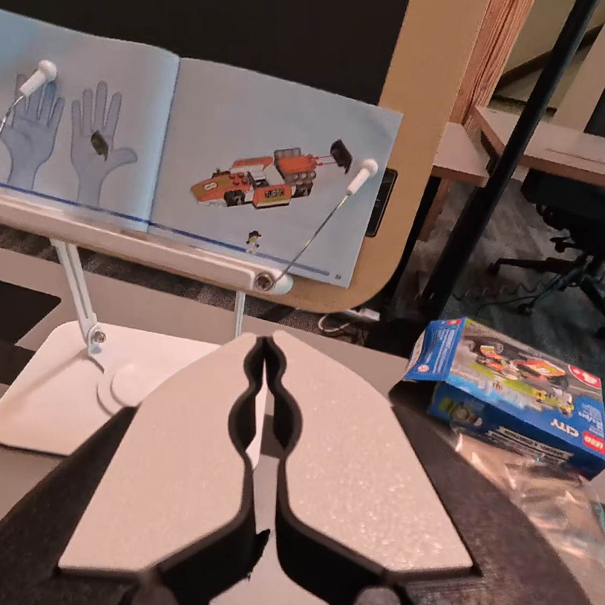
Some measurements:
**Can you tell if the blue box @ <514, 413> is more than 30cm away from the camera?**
Yep

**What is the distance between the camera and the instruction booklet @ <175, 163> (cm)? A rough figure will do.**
~28cm

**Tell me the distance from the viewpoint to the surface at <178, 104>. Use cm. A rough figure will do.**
~27cm

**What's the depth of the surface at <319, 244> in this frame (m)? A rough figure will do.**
~0.28m

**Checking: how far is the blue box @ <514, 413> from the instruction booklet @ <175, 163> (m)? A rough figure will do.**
~0.36m

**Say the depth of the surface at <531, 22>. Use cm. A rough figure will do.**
~557cm

